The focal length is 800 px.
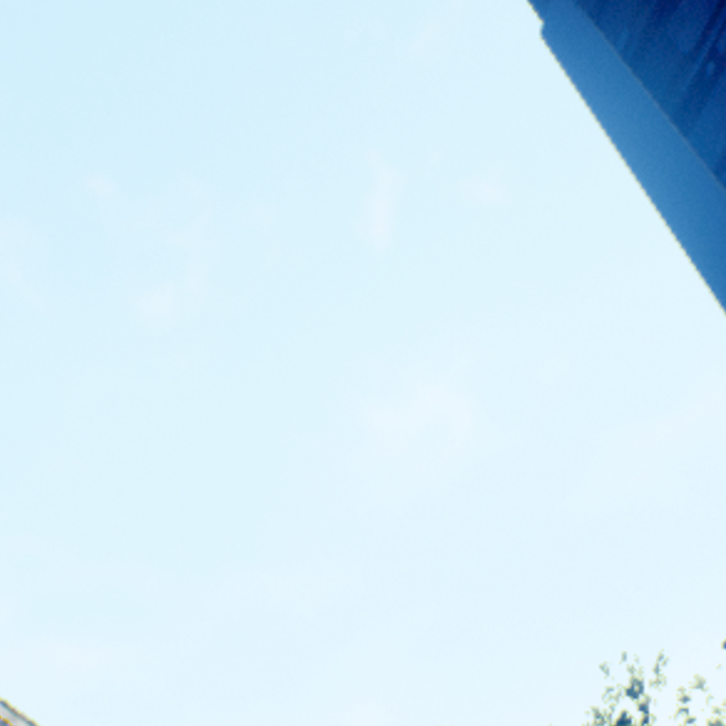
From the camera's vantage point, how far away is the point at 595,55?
183cm

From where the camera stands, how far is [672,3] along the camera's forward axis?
62.4 inches

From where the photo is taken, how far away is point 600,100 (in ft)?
5.87

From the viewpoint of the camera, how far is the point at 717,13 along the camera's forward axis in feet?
4.75

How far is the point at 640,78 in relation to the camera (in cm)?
167
